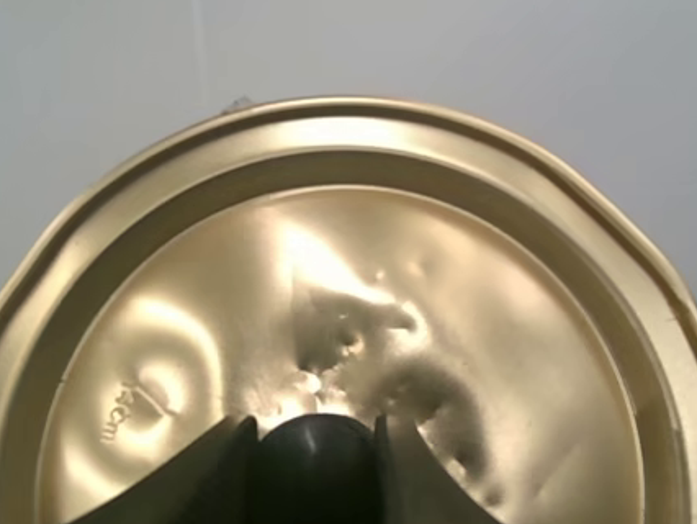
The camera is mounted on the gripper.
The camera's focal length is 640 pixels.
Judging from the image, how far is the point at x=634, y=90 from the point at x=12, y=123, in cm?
Just about 31.9 centimeters.
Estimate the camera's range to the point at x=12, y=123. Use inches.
Depth: 13.8 inches.
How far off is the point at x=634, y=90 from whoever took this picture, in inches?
11.8 inches or so.
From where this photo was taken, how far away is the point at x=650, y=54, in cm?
It's 30.3 centimeters away.
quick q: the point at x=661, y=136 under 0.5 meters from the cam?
yes
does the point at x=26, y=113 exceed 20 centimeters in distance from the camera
yes
